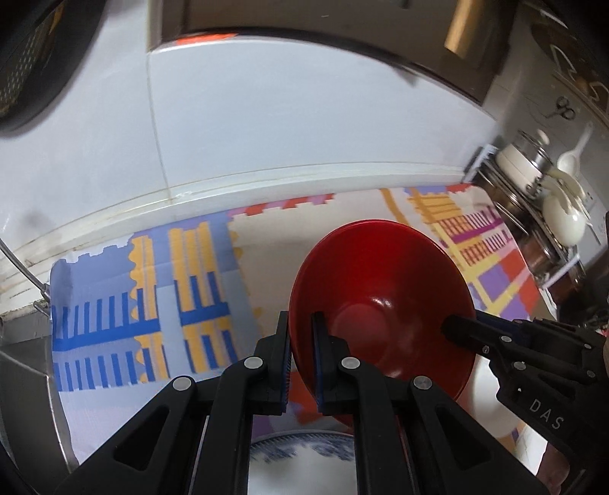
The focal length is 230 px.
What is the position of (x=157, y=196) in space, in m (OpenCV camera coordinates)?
(-0.196, -0.085, 0.266)

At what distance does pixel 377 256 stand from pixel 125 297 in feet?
0.95

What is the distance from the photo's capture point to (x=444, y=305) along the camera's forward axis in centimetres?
13.2

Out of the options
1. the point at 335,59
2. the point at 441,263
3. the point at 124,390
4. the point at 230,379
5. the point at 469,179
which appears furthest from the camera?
the point at 469,179

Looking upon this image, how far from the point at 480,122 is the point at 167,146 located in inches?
25.70

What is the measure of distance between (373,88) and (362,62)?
49mm

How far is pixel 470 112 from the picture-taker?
341 mm

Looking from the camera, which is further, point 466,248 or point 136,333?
point 466,248

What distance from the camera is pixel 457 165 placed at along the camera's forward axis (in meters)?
0.50

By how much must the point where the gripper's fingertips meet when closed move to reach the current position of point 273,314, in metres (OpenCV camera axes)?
(-0.032, 0.028, 0.128)

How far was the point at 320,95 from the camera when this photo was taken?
0.804 feet

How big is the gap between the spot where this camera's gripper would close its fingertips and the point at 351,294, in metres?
0.04

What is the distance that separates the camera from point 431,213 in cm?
43.0

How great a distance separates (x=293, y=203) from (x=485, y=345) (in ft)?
1.03

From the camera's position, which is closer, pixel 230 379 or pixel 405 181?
pixel 230 379

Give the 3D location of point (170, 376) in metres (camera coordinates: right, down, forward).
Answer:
(-0.139, 0.124, 0.196)

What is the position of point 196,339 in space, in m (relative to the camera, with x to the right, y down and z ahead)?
(-0.115, 0.088, 0.226)

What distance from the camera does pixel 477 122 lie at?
1.220 feet

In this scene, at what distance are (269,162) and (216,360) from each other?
10.36 inches

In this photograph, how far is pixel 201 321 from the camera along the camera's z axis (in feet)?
0.78

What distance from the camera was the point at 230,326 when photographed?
0.24 metres

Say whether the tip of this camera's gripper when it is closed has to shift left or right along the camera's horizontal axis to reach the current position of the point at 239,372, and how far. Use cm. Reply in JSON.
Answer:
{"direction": "left", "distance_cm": 2.0}

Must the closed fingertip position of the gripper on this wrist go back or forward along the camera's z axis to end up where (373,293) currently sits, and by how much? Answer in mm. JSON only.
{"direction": "forward", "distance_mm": 30}

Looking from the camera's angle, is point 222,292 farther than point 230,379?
Yes

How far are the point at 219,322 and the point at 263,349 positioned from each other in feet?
0.59

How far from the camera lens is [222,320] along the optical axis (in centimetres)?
24.4

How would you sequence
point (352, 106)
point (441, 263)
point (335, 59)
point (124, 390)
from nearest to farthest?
point (441, 263), point (124, 390), point (335, 59), point (352, 106)
